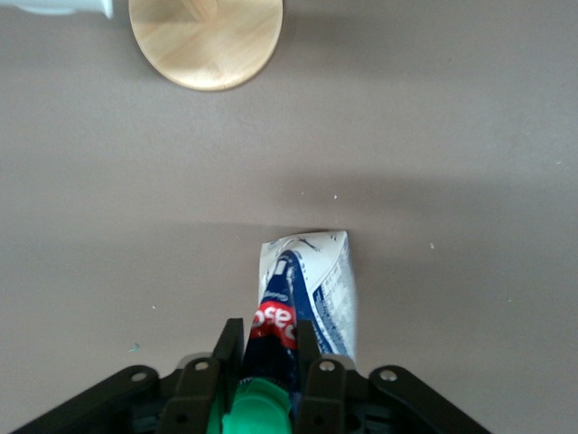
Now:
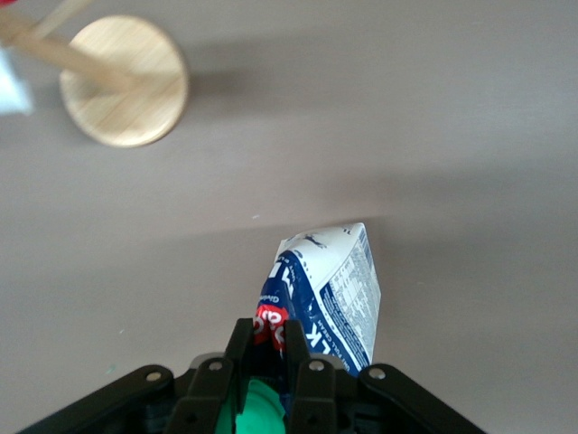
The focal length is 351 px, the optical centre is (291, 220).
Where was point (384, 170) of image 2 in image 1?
[495, 163]
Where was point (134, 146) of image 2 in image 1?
[206, 90]
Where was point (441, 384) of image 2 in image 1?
[506, 414]
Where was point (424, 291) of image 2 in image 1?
[510, 309]
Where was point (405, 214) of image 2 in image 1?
[508, 219]
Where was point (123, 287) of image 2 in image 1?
[165, 256]
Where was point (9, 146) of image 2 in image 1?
[54, 68]
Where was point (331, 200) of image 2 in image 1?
[427, 189]
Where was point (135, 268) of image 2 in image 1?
[183, 235]
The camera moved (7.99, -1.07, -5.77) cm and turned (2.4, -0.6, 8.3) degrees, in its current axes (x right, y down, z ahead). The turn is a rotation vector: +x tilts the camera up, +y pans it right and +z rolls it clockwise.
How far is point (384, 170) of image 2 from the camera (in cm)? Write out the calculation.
In image 1: (495, 163)
Lens distortion: small
Without the rotation = (495, 163) rotated by (-2.4, 0.6, -8.3) degrees = (489, 149)
Shift in x = 489 - 384 = 105 px
Pixels from centre = 489 - 291 = 198 px
Depth = (focal length * move right - pixels from centre * move ahead) / shift = (351 * 7.99 - 198 * (-5.77)) / 105 = (2804.49 - (-1142.46)) / 105 = 3946.95 / 105 = 37.6 cm
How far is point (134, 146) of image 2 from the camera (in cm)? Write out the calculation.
In image 1: (206, 90)
Lens distortion: small
Without the rotation = (206, 90) rotated by (-2.4, 0.6, -8.3) degrees = (194, 120)
Shift in x = 194 - 134 = 60 px
Pixels from centre = 194 - 291 = -97 px
Depth = (focal length * move right - pixels from centre * move ahead) / shift = (351 * 7.99 - (-97) * (-5.77)) / 60 = (2804.49 - 559.69) / 60 = 2244.8 / 60 = 37.4 cm
